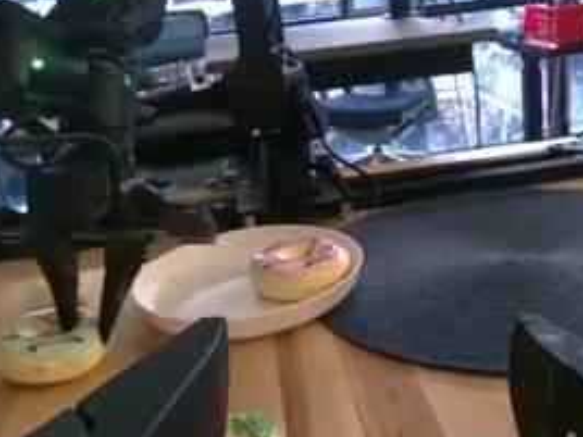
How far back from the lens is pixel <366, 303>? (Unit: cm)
Pixel <366, 303> sits about 53.9cm away.
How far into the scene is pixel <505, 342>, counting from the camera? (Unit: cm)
About 46.1cm.
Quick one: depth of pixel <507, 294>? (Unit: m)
I'd say 0.525m.
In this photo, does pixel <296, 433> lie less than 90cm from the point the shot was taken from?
Yep.
